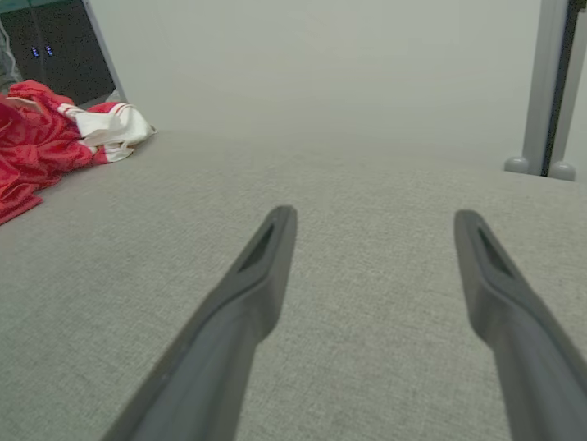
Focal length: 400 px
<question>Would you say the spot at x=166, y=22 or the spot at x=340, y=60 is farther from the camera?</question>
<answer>The spot at x=166, y=22.</answer>
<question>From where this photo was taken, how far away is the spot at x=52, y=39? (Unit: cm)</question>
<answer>212.5 centimeters.</answer>
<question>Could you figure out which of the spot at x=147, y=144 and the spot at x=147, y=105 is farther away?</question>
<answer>The spot at x=147, y=105.</answer>
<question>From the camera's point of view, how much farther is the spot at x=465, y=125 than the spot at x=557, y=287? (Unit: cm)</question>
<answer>40.9 centimeters.</answer>
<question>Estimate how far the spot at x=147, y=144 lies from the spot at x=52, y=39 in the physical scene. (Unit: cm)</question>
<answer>198.1 centimeters.</answer>
